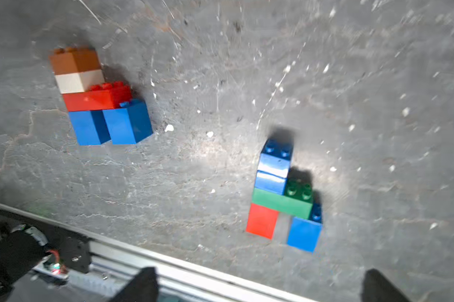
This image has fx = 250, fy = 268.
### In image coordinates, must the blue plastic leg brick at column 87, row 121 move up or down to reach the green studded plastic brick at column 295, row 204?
Down.

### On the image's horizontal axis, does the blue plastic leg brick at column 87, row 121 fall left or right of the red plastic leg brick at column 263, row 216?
Left.

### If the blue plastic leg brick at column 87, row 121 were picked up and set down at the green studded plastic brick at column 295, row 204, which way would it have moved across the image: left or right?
Right.

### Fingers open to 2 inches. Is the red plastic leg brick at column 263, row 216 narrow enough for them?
Yes.

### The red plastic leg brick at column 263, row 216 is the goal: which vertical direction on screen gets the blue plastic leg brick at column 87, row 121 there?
Down.

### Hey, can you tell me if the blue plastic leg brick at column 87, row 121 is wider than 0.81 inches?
Yes.

